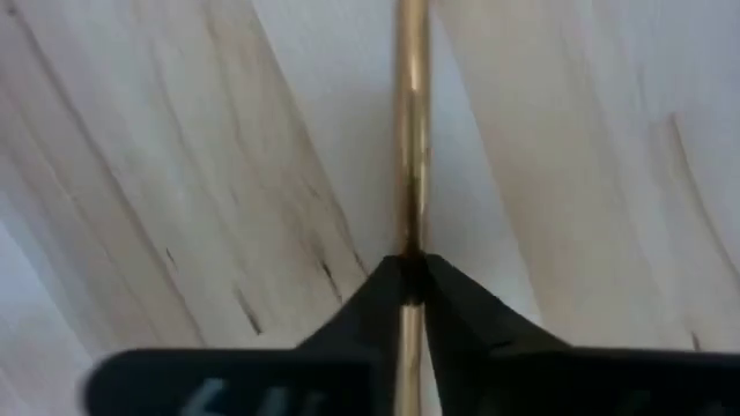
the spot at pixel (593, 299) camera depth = 0.110 m
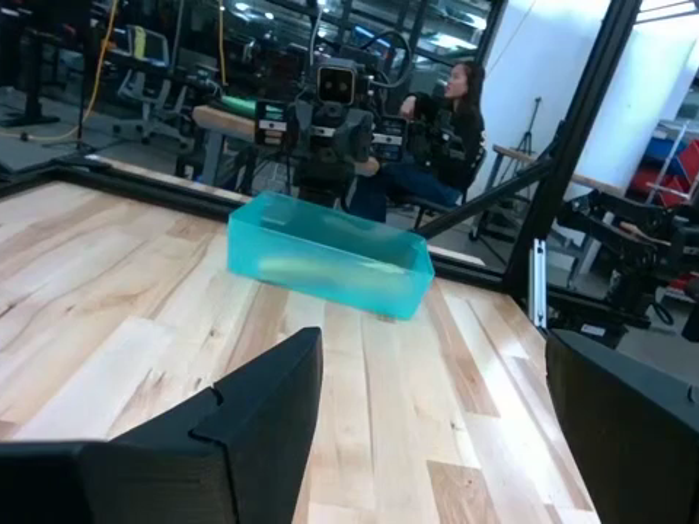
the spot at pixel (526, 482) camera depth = 0.355 m
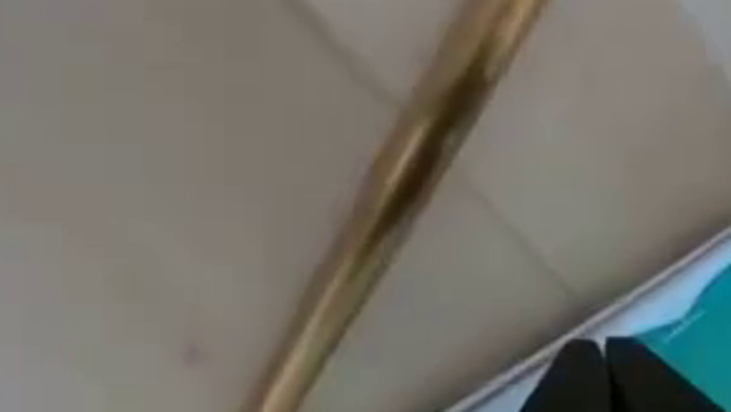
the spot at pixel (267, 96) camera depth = 0.135 m
